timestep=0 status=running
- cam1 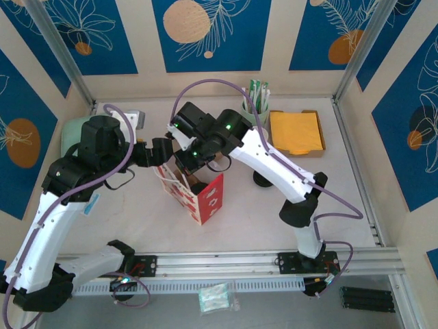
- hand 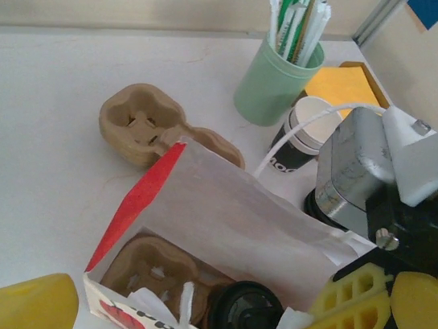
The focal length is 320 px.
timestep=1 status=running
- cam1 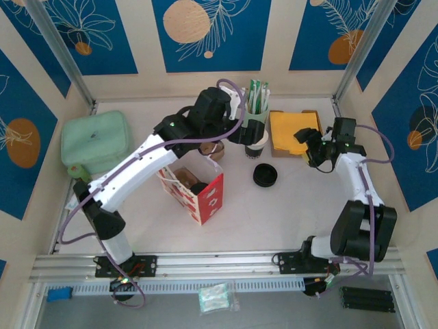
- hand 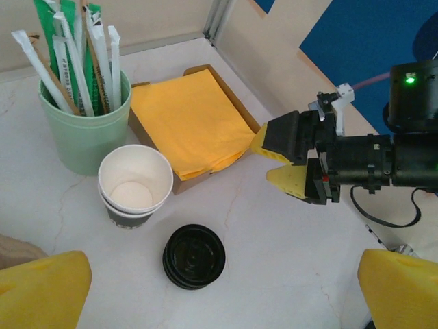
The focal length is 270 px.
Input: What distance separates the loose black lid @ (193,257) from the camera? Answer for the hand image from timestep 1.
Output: 40.1 cm
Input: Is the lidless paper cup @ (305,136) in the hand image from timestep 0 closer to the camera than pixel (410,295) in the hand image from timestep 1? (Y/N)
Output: N
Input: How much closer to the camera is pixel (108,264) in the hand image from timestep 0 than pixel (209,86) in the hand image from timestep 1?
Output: 20.0 cm
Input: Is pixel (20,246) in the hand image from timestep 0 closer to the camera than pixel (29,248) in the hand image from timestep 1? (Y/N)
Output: N
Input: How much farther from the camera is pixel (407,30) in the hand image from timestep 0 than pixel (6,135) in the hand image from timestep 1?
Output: 37.6 cm
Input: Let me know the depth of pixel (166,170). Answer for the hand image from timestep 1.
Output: 35.1 cm
